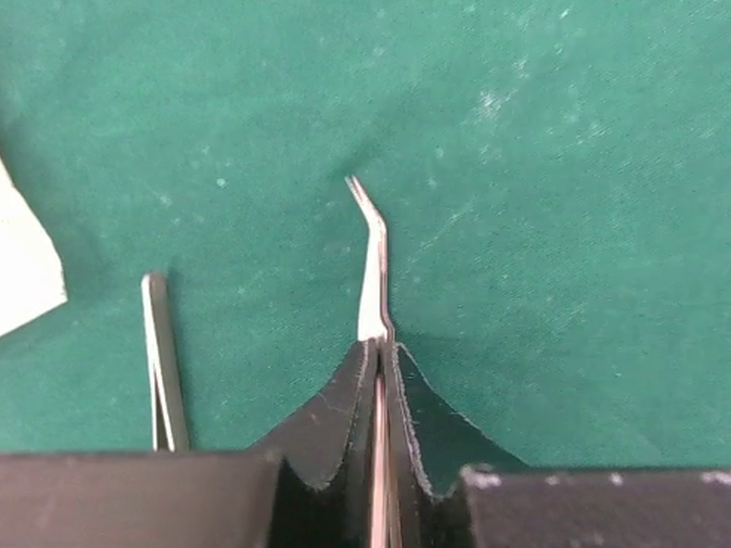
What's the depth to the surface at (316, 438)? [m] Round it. 0.08m
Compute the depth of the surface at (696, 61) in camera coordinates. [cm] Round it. 13cm
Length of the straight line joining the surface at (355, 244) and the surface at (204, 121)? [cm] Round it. 5cm
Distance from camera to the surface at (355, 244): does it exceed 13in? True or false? false
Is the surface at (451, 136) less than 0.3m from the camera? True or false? true
